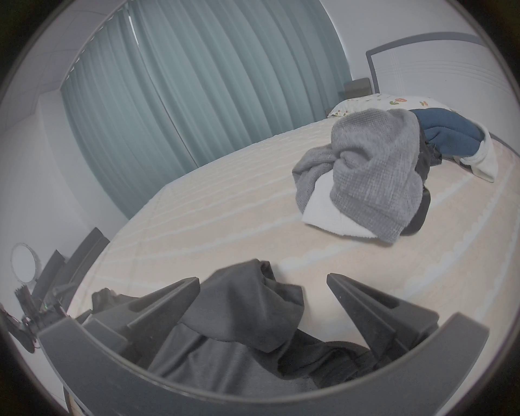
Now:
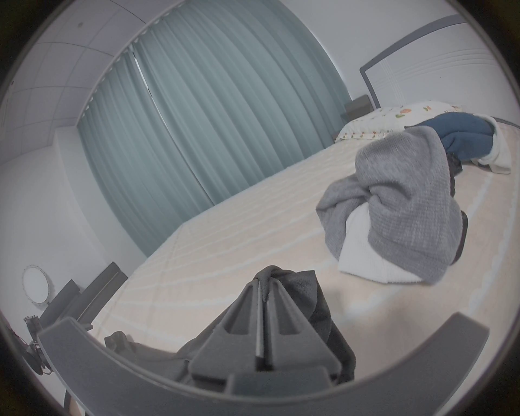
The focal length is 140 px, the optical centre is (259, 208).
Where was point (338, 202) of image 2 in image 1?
[312, 166]
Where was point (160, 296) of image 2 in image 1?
[142, 251]
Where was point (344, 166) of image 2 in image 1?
[329, 139]
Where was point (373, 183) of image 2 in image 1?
[342, 148]
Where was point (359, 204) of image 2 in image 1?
[330, 169]
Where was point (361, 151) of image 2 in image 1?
[339, 121]
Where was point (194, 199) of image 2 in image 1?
[179, 163]
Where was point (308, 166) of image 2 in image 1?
[295, 136]
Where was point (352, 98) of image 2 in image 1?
[352, 78]
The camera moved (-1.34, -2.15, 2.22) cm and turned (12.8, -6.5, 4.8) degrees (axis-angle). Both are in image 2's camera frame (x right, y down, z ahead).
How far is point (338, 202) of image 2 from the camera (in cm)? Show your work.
Match in image 1: (312, 166)
Lens distortion: too large to triangulate
Depth: about 21.2 cm
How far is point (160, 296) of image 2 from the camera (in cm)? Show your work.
Match in image 1: (142, 251)
Lens distortion: too large to triangulate
Depth: about 29.4 cm
